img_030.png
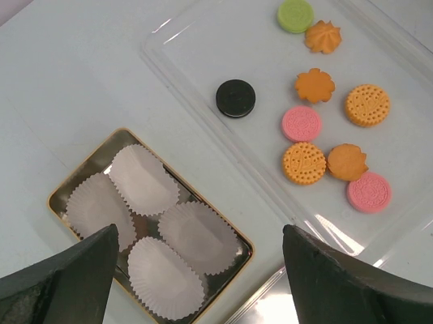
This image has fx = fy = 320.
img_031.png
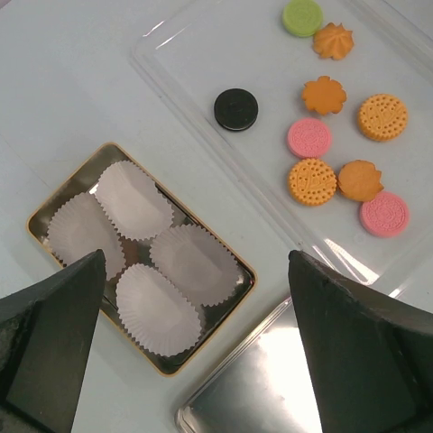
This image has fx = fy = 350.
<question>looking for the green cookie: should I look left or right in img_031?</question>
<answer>right</answer>
